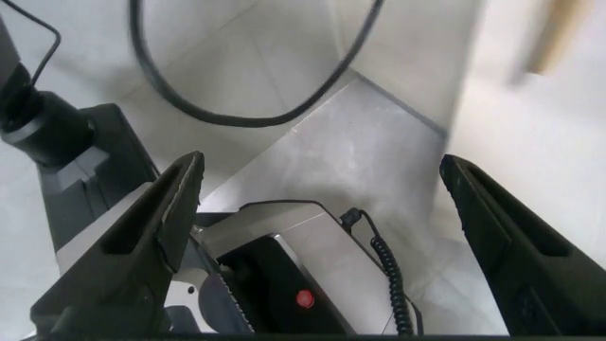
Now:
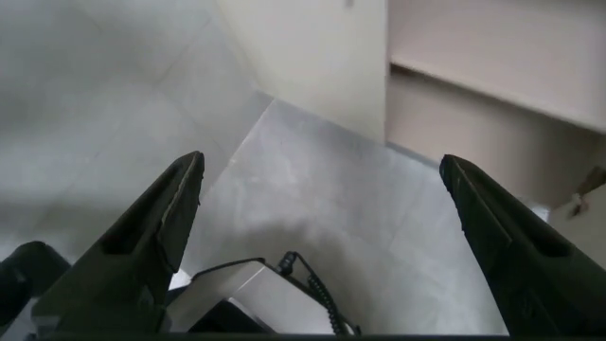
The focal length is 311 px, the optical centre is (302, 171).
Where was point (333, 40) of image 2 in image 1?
out of view
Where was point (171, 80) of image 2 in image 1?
[264, 7]
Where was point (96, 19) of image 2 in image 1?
out of view
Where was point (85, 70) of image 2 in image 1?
out of view
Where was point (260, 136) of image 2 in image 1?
[330, 113]
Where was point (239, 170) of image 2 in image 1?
[298, 140]
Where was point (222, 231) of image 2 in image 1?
[261, 197]
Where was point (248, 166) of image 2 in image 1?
[308, 139]
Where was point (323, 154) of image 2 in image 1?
[393, 146]
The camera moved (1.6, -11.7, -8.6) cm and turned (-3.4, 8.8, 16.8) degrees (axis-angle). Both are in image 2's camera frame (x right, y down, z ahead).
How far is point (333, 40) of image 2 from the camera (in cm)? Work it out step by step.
In image 1: out of view, so can't triangulate
Depth ~ 48.1 cm
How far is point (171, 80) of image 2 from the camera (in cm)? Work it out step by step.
In image 1: (264, 7)
Lens distortion: small
Corrected for the turn = (264, 7) rotated by (3.4, -8.8, -16.8) degrees = (160, 2)
Shift in y = 2 - 80 = -78 px
Pixels from centre = 2 - 171 = -169 px
Depth = (focal length * move down - pixels from centre * move ahead) / shift = (311 * (-11.7) - (-169) * (-8.6)) / (-78) = (-3638.7 - 1453.4) / (-78) = -5092.1 / (-78) = 65.3 cm
